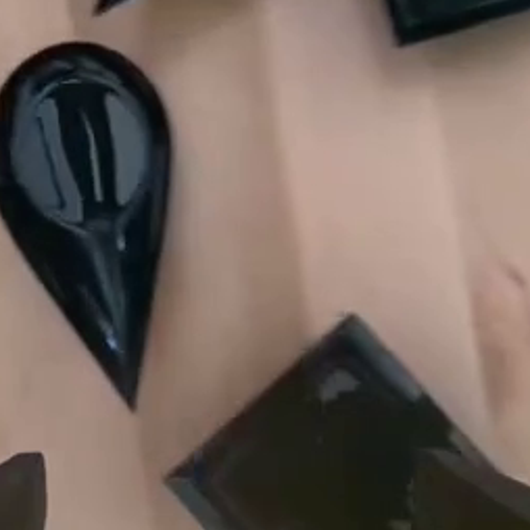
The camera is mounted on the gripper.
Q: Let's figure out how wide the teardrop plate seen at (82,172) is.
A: 0.039 m.
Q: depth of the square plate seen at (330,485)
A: 0.169 m.
